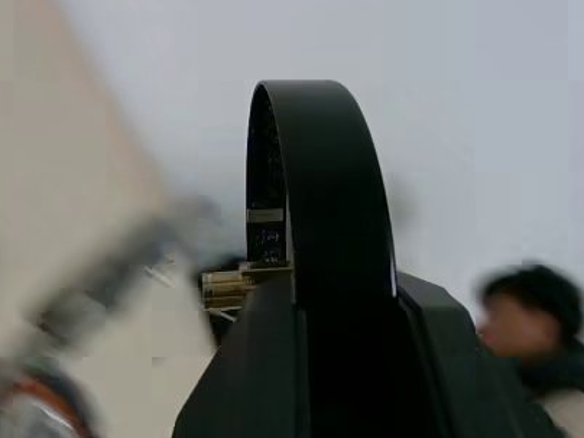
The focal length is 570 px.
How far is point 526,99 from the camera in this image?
2.780ft

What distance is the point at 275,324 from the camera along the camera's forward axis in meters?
0.072

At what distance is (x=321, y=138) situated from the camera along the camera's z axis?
0.090m

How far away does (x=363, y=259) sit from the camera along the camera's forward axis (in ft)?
0.255

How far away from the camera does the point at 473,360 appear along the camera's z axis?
0.066m

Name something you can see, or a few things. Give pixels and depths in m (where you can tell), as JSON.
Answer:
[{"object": "rotor", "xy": [317, 211], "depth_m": 0.081}, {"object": "person", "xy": [557, 343]}]

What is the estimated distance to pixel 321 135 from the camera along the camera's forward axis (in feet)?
0.297

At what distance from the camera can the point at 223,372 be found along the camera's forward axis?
0.067 meters

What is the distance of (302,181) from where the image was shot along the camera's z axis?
8.4cm
